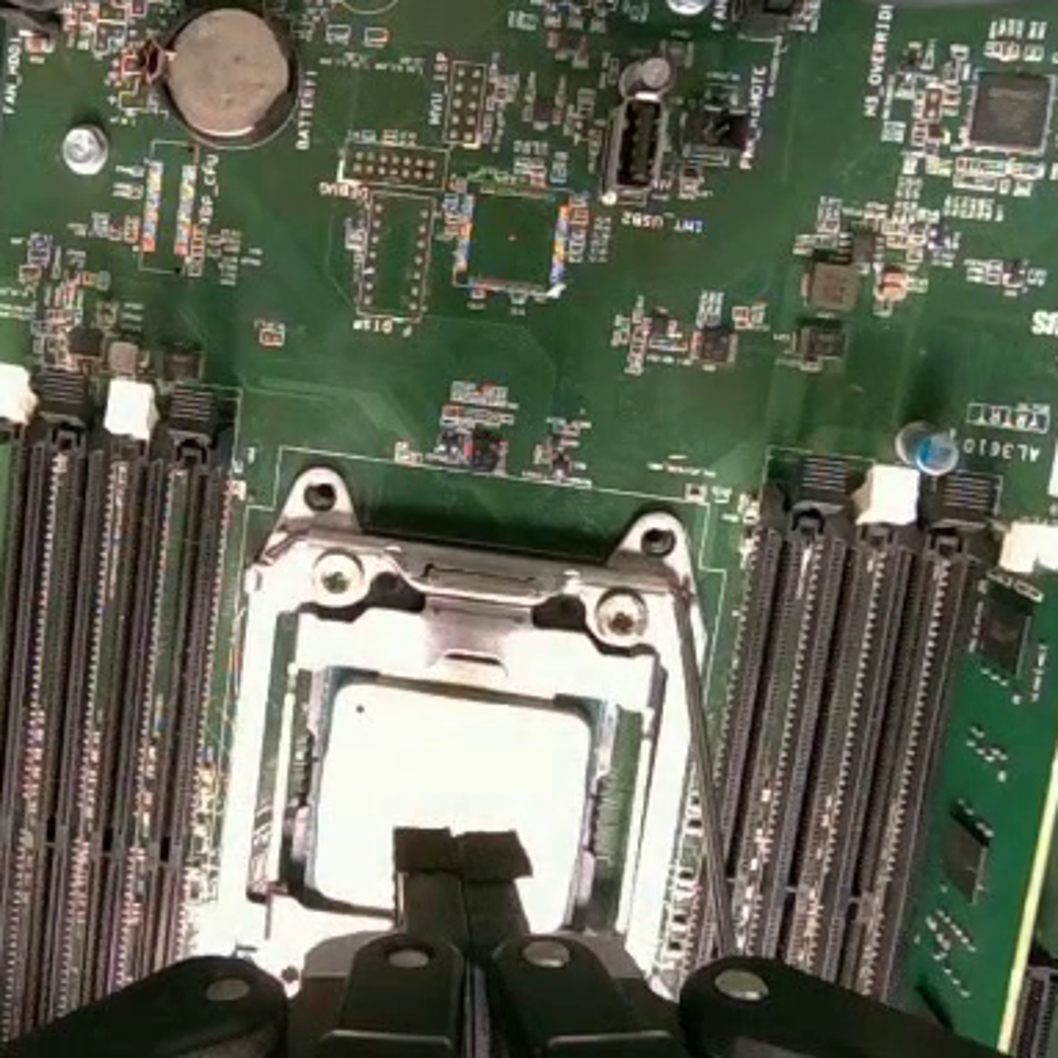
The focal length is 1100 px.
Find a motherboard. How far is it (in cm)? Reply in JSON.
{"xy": [520, 324], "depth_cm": 17.8}
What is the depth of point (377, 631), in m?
0.18
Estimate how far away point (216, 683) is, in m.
0.19
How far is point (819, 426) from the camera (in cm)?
17.5
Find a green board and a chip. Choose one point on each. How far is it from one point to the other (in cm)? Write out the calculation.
Green board: at (371, 299), depth ≈ 18.0 cm
Chip: at (1012, 111), depth ≈ 16.8 cm
Difference in the image plane ≈ 10.3 cm
Depth difference = 18.0 - 16.8 = 1.2 cm
Straight-line distance = √(difference in the image plane² + depth difference²) = √(10.3² + 1.2²) = 10.4 cm
